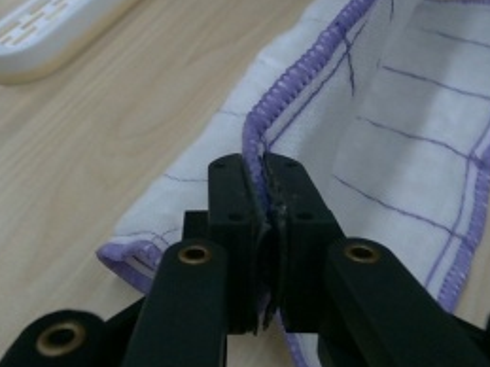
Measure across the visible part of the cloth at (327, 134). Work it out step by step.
True size ~ 14.8 cm
Edges: (249, 68), (471, 254)
Size in pixels = sqrt((471 - 249)**2 + (254 - 68)**2) = 290 px
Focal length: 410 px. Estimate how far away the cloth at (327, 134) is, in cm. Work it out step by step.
Depth = focal length * true size / size in pixels = 410 * 14.8 / 290 = 20.9 cm
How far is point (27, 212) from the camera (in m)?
0.205
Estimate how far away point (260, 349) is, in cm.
15.5
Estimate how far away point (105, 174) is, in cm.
21.6
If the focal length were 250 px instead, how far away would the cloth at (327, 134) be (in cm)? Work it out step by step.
Depth = focal length * true size / size in pixels = 250 * 14.8 / 290 = 12.8 cm
